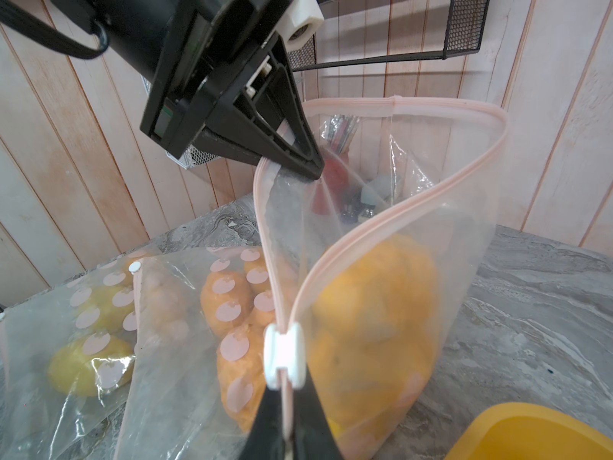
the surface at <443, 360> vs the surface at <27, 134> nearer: The surface at <443, 360>.
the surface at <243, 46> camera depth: 12 centimetres.
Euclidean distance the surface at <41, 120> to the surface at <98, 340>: 41 centimetres.
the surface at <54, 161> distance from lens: 45 centimetres.
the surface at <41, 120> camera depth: 42 centimetres.
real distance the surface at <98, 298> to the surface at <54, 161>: 32 centimetres.
